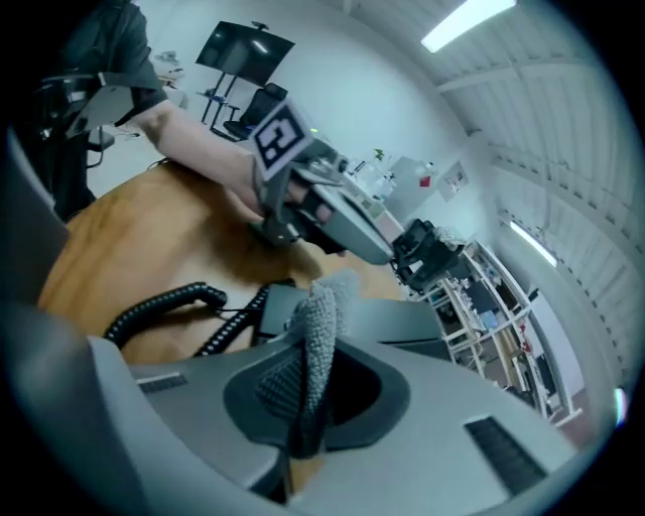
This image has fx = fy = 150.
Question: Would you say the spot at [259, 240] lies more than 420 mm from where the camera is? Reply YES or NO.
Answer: NO

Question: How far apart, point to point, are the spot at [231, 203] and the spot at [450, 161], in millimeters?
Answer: 3111 mm

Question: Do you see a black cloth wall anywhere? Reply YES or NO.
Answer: NO

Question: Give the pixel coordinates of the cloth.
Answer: [320, 328]

